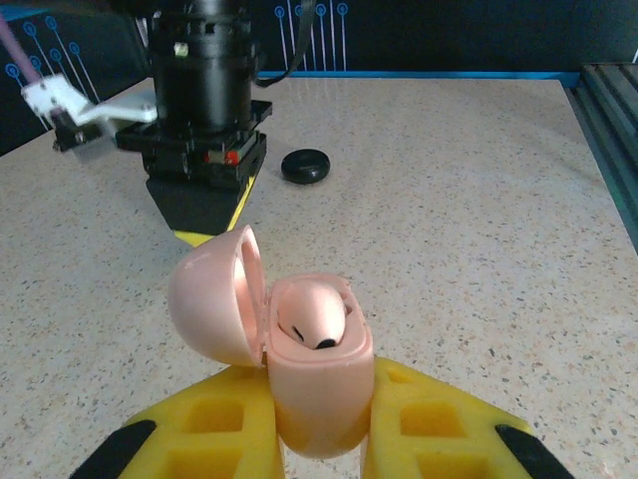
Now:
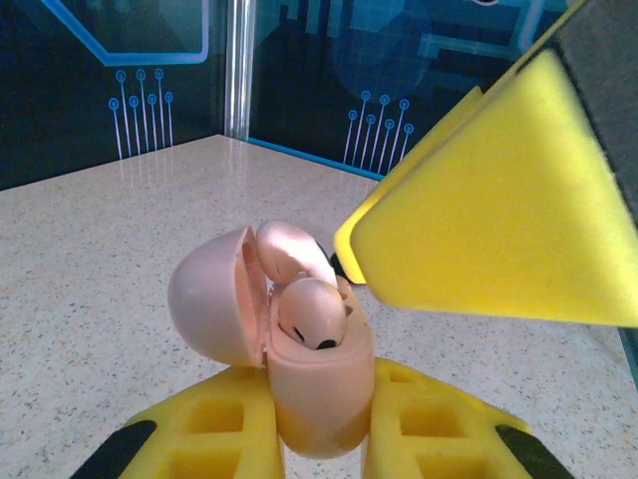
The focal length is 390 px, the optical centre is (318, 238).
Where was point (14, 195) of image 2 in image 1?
out of view
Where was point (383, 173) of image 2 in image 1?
[328, 67]
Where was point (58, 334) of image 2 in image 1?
[15, 314]
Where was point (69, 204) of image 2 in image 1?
[1, 189]
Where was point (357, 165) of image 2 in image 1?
[301, 67]
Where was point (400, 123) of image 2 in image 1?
[331, 6]
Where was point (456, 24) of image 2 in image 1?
out of view
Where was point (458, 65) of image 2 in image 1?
out of view
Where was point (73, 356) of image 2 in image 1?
[34, 329]
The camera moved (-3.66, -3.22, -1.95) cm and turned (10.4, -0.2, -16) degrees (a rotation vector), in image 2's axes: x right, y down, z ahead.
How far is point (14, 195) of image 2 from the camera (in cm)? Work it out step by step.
Same point in image 1: out of view, so can't triangulate
Depth by eye ≈ 47.4 cm
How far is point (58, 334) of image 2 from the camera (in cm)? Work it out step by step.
Same point in image 1: (15, 314)
Lens distortion: small
With the camera's turn undone = (15, 314) rotated by (-10.4, 0.2, 16) degrees = (-12, 298)
Shift in x = -12 − 58 = -70 px
Pixels from centre = -12 − 318 = -330 px
Depth = (focal length × move right − pixels from centre × move ahead) / shift = (390 × (-3.66) − (-330) × (-1.95)) / (-70) = (-1427.4 − 643.5) / (-70) = -2070.9 / (-70) = 29.6 cm
